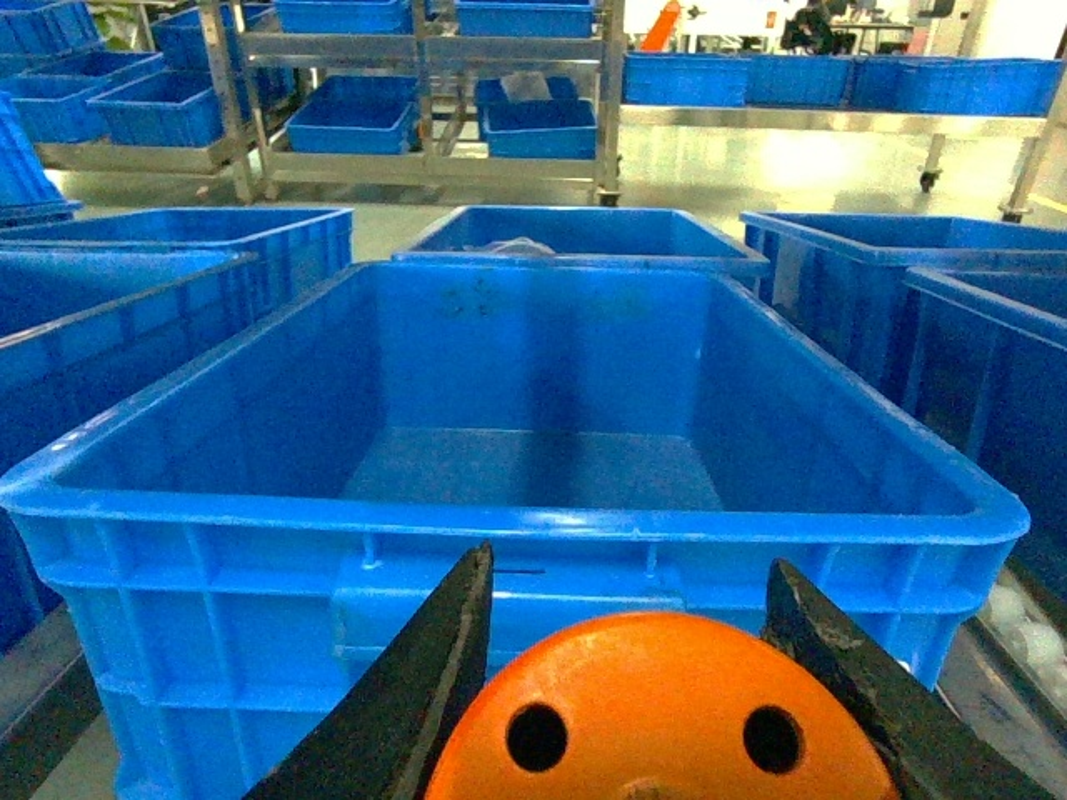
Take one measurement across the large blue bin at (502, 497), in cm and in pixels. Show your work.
Actual size ~ 31.8 cm
Endpoints: (38, 572), (927, 429)
Apparent size = sqrt((927 - 38)**2 + (572 - 429)**2) = 900 px
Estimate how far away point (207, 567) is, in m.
0.199
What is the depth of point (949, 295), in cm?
54.4
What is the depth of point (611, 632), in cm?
7.1
